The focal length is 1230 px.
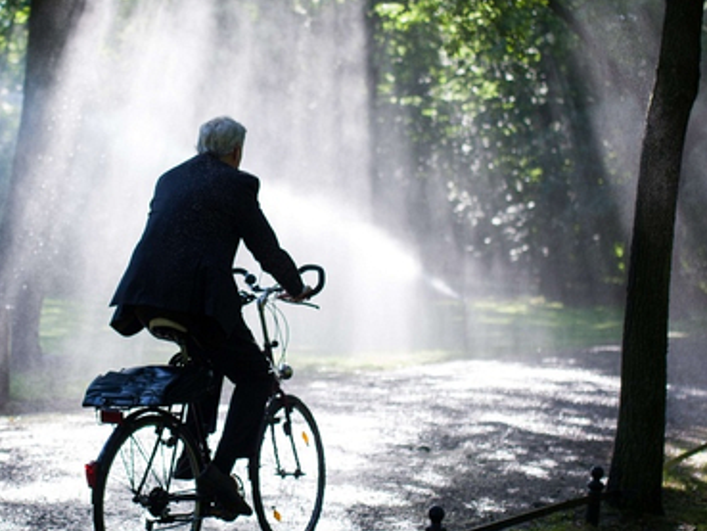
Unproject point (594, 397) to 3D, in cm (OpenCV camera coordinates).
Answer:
(276, 152, 1457)

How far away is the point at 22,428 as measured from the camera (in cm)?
1030

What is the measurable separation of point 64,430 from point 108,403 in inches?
214

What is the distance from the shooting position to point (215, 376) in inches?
217

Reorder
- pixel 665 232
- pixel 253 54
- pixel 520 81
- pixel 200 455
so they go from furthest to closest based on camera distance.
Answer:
pixel 253 54 > pixel 520 81 > pixel 665 232 > pixel 200 455

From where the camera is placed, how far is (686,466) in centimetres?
947

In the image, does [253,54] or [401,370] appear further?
[253,54]

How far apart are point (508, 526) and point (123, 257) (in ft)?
98.1

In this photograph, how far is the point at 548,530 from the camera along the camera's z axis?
679 centimetres

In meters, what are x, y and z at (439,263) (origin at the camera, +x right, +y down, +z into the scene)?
(2.92, -0.07, 42.83)

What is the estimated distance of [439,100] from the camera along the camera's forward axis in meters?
37.6

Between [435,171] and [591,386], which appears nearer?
[591,386]

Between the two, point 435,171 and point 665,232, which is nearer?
point 665,232

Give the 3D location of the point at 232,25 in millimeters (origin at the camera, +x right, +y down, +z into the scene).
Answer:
(-3456, -6867, 35138)

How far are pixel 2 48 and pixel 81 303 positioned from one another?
8298 mm

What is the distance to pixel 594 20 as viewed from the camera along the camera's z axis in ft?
69.9

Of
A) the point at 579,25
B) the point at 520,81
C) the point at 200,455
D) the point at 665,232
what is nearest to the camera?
the point at 200,455

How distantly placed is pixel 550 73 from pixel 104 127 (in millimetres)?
12805

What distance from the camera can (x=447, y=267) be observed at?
43.4 m

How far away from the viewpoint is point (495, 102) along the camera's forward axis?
33.2 meters

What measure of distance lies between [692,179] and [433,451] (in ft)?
68.3

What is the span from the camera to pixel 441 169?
4006 cm

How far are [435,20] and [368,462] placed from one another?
13.4 metres
